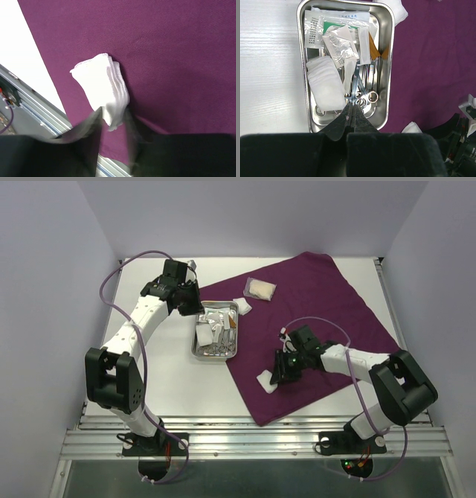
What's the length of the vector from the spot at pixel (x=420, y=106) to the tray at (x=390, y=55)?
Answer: Around 197 mm, point to point.
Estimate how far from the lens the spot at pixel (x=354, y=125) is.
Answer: The camera is 89 mm from the spot at pixel (x=354, y=125).
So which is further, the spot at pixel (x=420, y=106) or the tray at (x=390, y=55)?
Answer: My answer is the spot at pixel (x=420, y=106).
